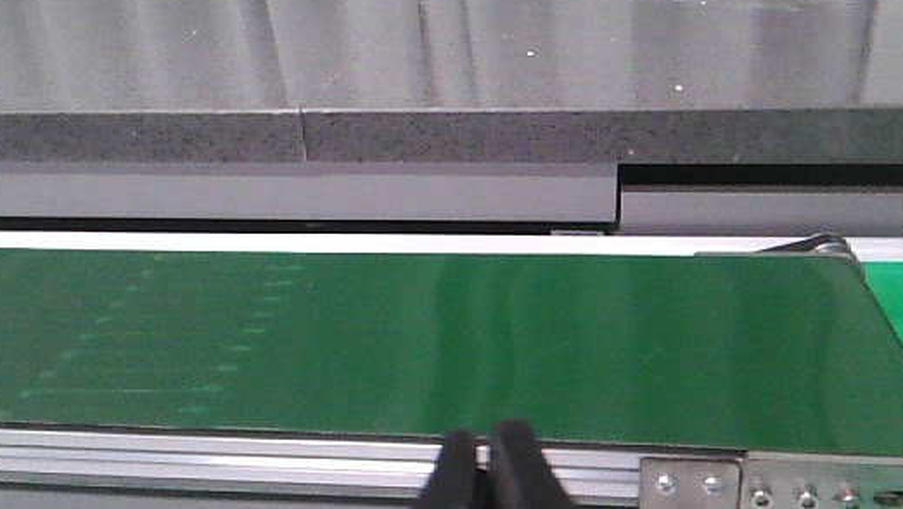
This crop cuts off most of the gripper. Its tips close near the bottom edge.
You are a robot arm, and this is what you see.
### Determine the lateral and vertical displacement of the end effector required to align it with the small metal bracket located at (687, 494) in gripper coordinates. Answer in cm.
Right 7 centimetres and down 11 centimetres

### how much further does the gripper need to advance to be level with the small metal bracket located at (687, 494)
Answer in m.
Around 0.15 metres

